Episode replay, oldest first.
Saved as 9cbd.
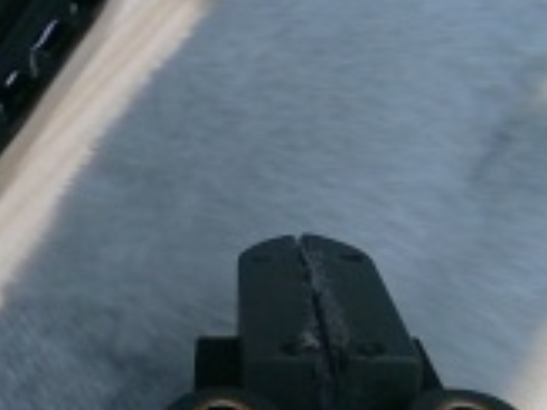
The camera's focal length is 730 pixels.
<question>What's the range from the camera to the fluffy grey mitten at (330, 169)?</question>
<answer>17.2 cm</answer>
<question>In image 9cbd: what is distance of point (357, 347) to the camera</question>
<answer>8.2 cm</answer>
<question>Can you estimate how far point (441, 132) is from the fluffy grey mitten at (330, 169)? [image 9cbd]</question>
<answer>2.9 cm</answer>
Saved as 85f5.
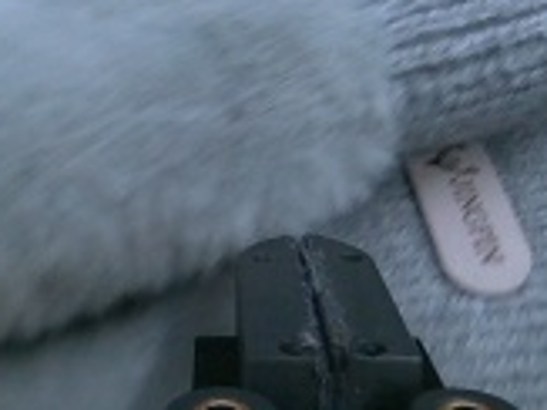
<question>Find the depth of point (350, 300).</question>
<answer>8.9 cm</answer>
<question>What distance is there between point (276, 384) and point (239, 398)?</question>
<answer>0.7 cm</answer>
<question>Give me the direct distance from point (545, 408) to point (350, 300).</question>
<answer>6.3 cm</answer>
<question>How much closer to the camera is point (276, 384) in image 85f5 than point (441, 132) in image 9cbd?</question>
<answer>9.8 cm</answer>
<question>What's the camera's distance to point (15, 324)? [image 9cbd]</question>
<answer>15.6 cm</answer>
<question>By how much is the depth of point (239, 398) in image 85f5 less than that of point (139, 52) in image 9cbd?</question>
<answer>12.3 cm</answer>
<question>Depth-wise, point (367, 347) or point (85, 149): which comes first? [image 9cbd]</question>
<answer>point (367, 347)</answer>
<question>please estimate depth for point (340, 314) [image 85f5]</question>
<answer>8.6 cm</answer>
